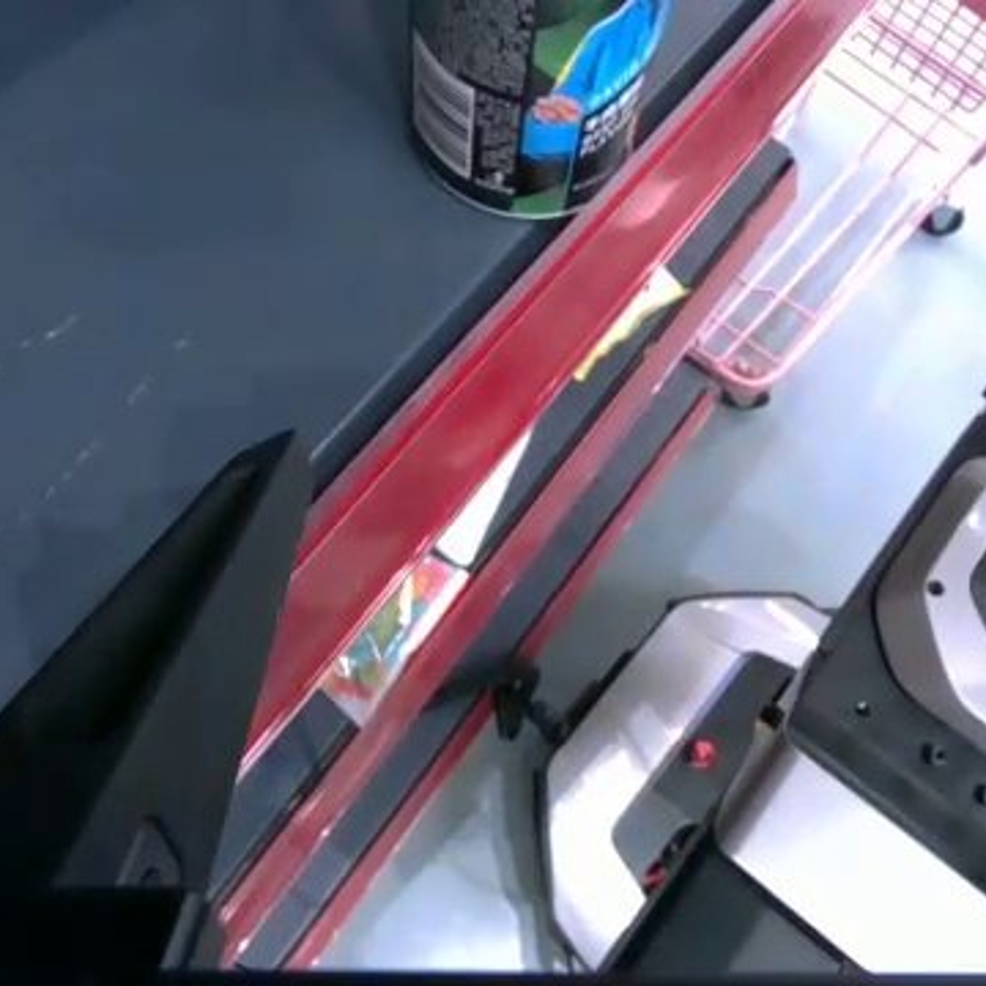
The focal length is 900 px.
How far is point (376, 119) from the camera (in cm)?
26.1
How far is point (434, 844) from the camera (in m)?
1.059
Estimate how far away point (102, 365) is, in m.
0.223
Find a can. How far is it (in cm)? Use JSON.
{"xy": [527, 64], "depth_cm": 21.0}
